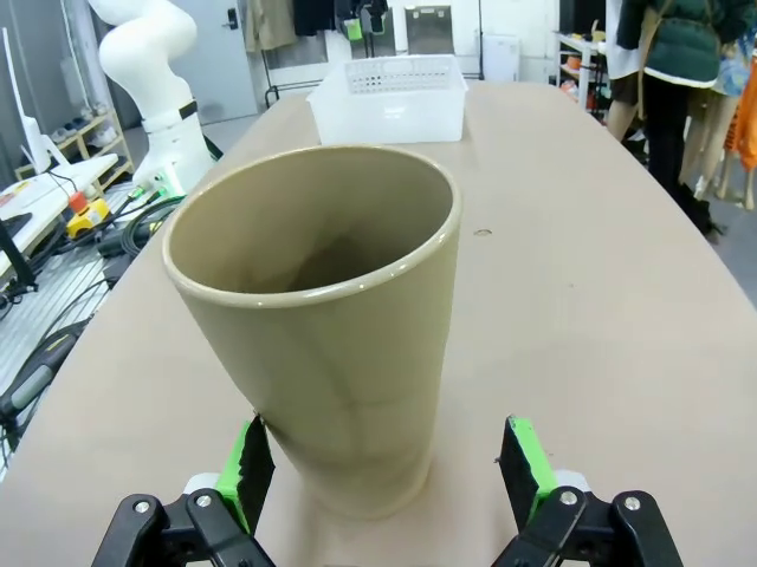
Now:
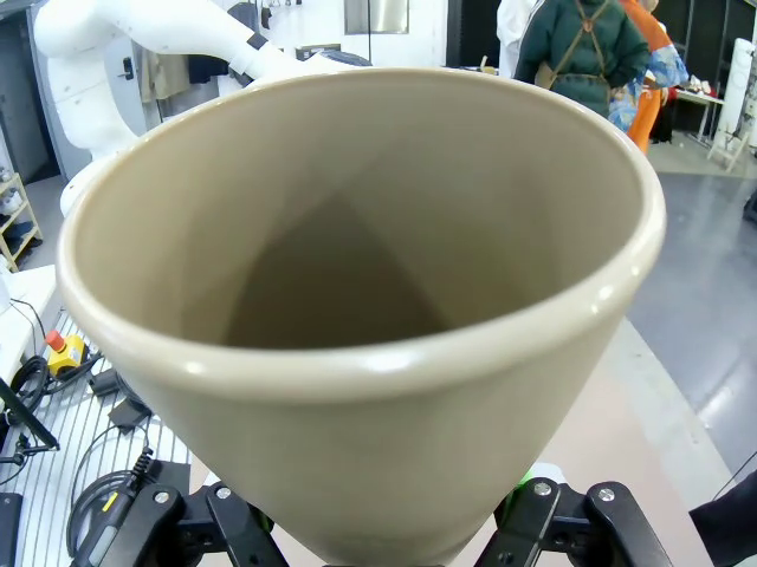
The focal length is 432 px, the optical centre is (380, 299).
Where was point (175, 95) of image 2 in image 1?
[281, 47]
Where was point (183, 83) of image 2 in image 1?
[289, 35]
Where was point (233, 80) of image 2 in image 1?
[341, 37]
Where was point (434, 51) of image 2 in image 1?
[547, 20]
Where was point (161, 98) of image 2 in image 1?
[266, 49]
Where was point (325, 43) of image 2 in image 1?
[435, 4]
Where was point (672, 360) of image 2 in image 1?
out of view
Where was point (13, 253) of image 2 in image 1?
[102, 182]
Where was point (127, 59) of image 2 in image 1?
[231, 10]
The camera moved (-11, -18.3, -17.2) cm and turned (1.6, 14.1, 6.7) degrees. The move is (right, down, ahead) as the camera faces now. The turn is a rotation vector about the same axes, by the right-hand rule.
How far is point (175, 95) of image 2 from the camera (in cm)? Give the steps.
Same point in image 1: (281, 47)
Lens distortion: too large to triangulate
Depth by eye ≈ 312.5 cm
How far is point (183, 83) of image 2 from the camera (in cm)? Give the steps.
Same point in image 1: (289, 35)
Lens distortion: too large to triangulate
Depth by eye ≈ 304.4 cm
